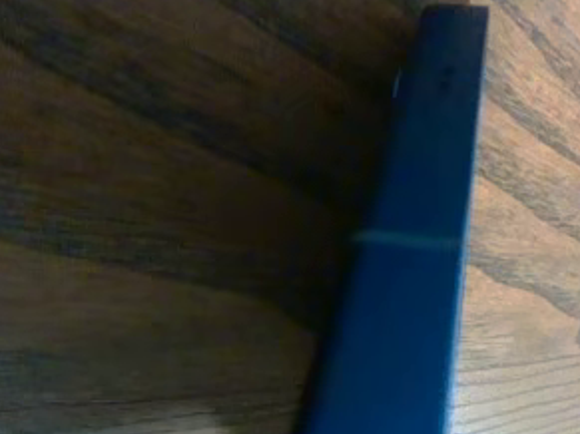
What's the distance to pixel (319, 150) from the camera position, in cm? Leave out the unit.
7.8
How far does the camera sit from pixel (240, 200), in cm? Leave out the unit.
7.5
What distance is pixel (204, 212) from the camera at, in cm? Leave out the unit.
7.3
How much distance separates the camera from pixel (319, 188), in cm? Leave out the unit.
8.1
